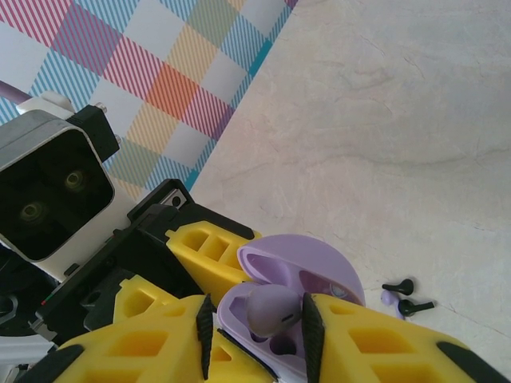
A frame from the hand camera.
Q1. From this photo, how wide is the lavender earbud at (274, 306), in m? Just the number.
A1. 0.016

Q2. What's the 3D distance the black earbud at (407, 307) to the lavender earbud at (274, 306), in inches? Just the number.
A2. 10.8

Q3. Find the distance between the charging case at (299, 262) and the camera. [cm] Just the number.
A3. 9.8

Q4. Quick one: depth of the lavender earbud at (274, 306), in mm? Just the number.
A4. 88

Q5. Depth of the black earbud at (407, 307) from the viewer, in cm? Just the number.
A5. 30.6

